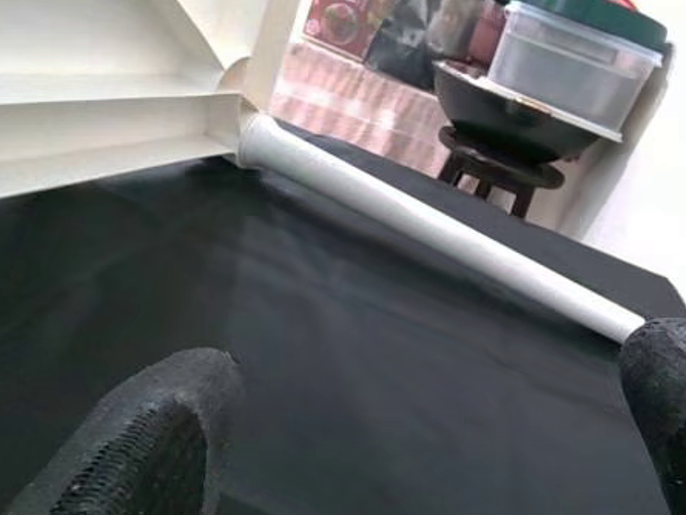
Need to know if the spot at pixel (537, 424) is further from the camera than the spot at pixel (85, 167). No.
How far would I have to move to get from the spot at pixel (181, 218) to the spot at pixel (219, 404) in a straight line? In inches, please. 16.8 inches.
What's the camera depth reading for the spot at pixel (219, 404)? In inches, please. 3.6 inches.
How far away does the spot at pixel (221, 437) sit from the point where this was shot? In inches, please. 3.7 inches.
In this picture, how far from the camera is the spot at pixel (349, 245)? In inches, please. 22.2 inches.
Range to the spot at pixel (341, 247)? In inches, please. 22.0 inches.
does the camera sit more than 30 inches from the spot at pixel (181, 218) No.
